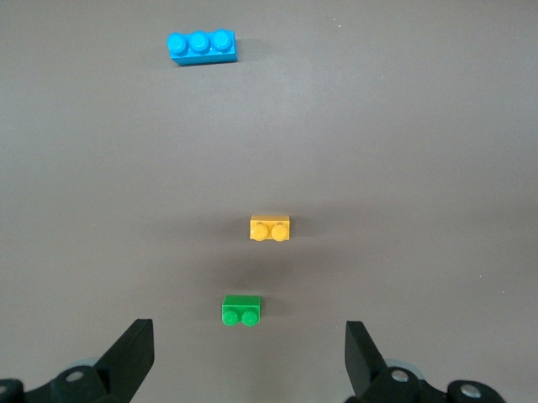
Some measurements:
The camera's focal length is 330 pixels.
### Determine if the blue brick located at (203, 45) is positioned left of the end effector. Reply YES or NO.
YES.

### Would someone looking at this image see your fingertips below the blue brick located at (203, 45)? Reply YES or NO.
YES.

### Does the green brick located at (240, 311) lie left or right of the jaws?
The answer is left.

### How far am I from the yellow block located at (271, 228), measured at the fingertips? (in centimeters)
Looks like 35 cm.

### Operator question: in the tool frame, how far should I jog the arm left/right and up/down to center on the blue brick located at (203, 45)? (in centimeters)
Move the gripper 9 cm left and 26 cm up.

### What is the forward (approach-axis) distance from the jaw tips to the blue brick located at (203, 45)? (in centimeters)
Estimated 31 cm.

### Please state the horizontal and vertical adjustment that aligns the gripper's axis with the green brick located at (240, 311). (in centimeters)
It's 4 cm left and 15 cm down.

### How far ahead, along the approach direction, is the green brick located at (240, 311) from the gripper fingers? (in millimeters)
About 358 mm along the axis.

